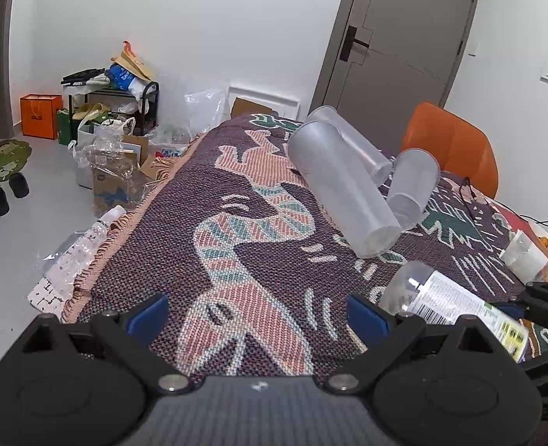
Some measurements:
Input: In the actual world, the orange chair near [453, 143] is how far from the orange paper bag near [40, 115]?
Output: A straight line from the orange chair near [453, 143] to the orange paper bag near [40, 115] would be 256.2 cm long.
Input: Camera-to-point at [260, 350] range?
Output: The distance between the lens and the point at [260, 350] is 18.4 cm.
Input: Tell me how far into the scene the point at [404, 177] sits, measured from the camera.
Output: The picture puts the point at [404, 177] at a depth of 38.0 cm.
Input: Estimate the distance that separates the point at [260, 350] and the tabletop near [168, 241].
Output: Taking depth into account, the point at [260, 350] and the tabletop near [168, 241] are 12.9 cm apart.
